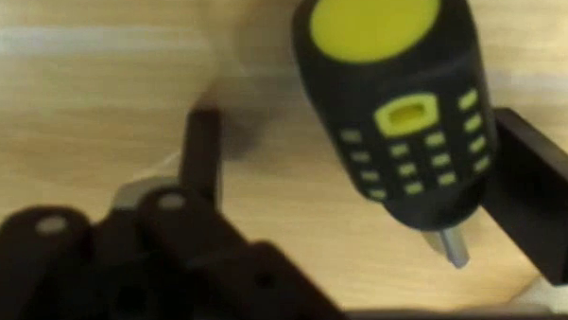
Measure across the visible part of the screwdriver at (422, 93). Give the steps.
Physical span ≈ 3.1 cm
Opposite edges: (325, 128), (484, 72)
Span in the image = √((484 − 325)² + (128 − 72)²) = 169 px
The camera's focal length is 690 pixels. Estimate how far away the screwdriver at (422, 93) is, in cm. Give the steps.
Depth = focal length × physical span ÷ span in the image = 690 × 3.1 ÷ 169 = 12.7 cm
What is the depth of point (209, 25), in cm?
15.0
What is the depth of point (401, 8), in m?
0.126
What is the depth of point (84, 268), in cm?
11.1
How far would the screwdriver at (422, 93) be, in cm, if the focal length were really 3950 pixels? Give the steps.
Depth = focal length × physical span ÷ span in the image = 3950 × 3.1 ÷ 169 = 72.5 cm
